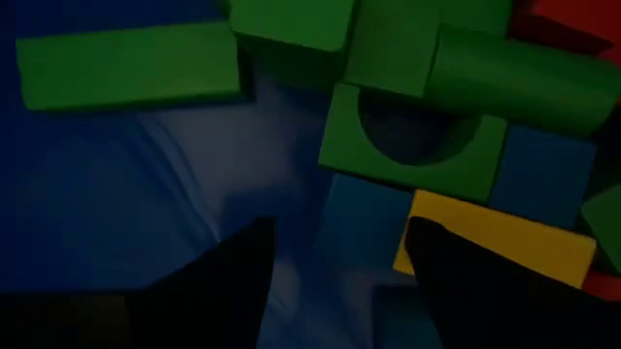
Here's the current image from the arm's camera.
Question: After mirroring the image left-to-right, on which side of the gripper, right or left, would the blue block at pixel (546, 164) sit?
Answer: Left

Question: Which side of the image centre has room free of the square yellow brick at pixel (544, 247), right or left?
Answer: Left

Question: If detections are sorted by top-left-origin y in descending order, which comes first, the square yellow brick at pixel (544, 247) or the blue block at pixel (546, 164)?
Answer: The square yellow brick

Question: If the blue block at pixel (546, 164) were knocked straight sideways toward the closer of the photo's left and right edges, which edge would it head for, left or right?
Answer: Right

